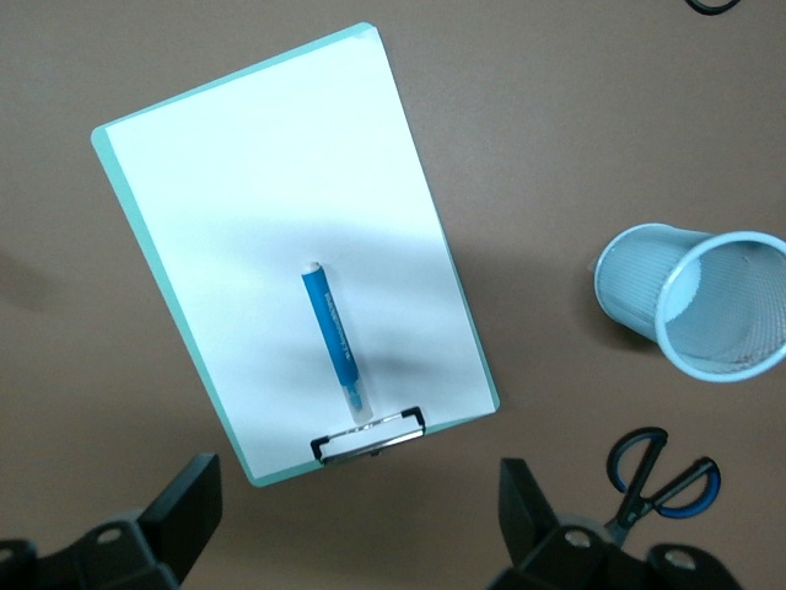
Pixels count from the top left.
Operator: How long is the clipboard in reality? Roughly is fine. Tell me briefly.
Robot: It measures roughly 0.31 m.
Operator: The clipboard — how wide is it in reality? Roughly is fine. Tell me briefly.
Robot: Probably around 0.22 m.
